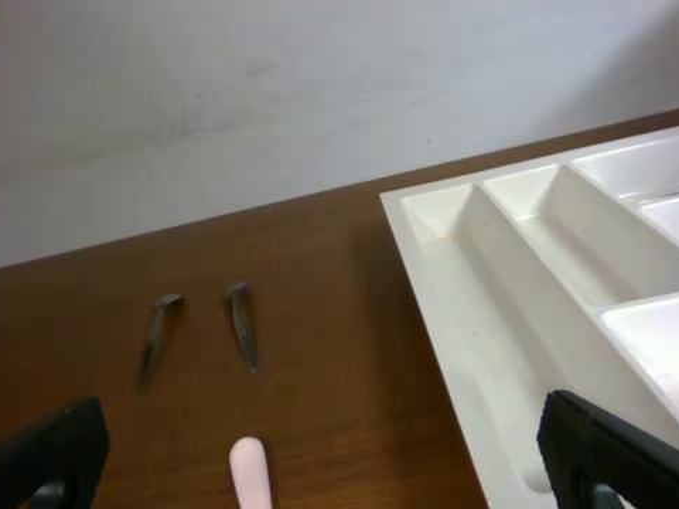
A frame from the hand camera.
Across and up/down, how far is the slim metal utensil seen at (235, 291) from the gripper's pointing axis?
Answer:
left 0.091 metres, down 0.161 metres
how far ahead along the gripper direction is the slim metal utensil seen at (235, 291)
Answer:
0.323 metres
